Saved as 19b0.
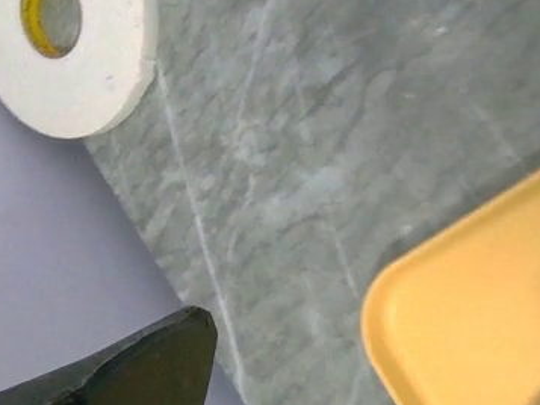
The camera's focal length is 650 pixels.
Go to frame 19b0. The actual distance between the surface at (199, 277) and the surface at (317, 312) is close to 7.0 cm.
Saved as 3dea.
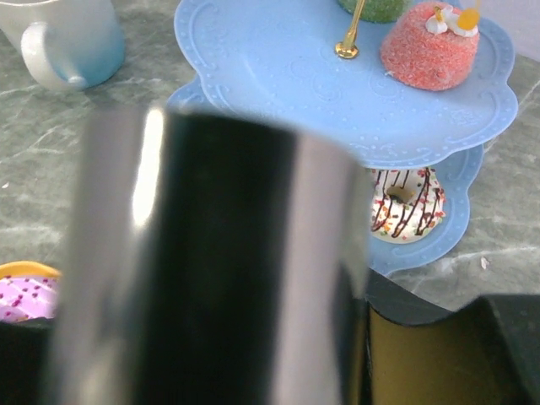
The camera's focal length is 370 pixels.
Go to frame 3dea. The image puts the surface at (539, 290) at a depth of 26.9 cm.
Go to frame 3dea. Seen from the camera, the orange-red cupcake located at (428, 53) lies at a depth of 20.3 cm.
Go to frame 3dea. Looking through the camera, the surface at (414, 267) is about 26.0 cm away.
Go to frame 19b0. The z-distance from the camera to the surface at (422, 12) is 25.6 cm.
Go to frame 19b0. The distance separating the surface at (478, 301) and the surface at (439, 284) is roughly 1.8 cm.
